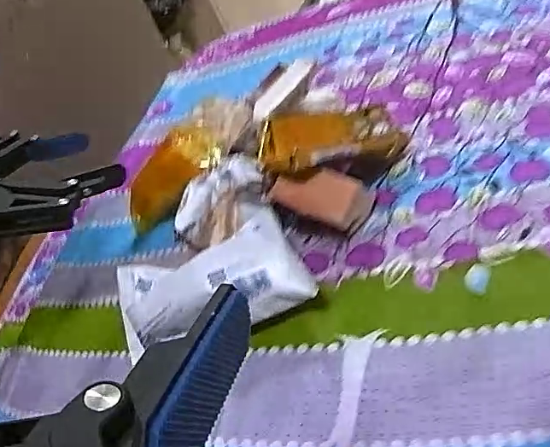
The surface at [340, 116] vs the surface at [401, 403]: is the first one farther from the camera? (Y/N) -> Y
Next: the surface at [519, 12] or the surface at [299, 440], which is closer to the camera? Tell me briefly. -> Closer: the surface at [299, 440]
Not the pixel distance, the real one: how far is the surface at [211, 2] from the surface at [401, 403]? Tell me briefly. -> Straight line: 142.3 cm.
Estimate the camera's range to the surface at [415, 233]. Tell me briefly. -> Depth: 29.5 cm.
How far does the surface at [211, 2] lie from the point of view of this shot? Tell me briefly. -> The depth is 143.2 cm.
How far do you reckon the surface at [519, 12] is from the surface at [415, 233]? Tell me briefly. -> About 26.9 cm.
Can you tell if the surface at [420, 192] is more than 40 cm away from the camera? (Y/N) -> N
